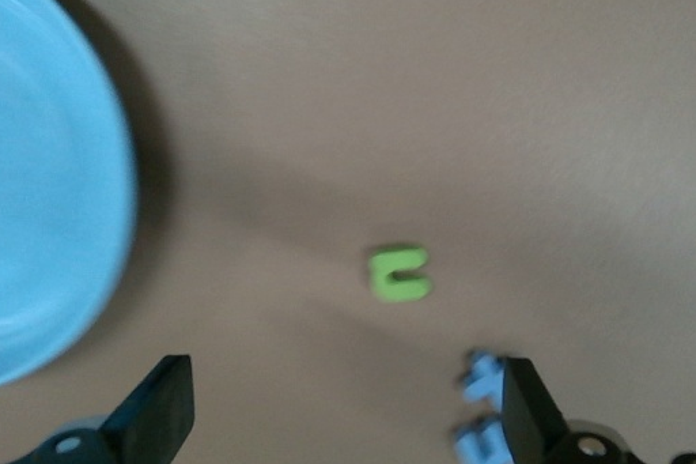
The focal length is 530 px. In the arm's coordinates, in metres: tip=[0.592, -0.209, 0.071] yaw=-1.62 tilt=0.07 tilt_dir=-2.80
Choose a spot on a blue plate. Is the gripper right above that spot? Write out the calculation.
Blue plate: at (37, 147)
Spot straight below the gripper: (354, 296)
Offset right in the image ≈ -0.134 m
Offset up in the image ≈ 0.073 m
Image right, in the arm's axes = (cos(yaw), sin(yaw)) = (cos(-1.62), sin(-1.62)) = (-0.049, -0.999)
Image up, in the arm's axes = (-sin(yaw), cos(yaw)) = (0.999, -0.049)
Move = offset right * image right + offset up * image up = -0.134 * (-0.049, -0.999) + 0.073 * (0.999, -0.049) = (0.079, 0.130) m
Goal = tip + move = (0.592, -0.209) + (0.079, 0.130) = (0.671, -0.079) m
Length of the move = sqrt(0.079^2 + 0.130^2) = 0.152 m
Lined up (within 0.02 m)? 0.152 >= 0.02, so no
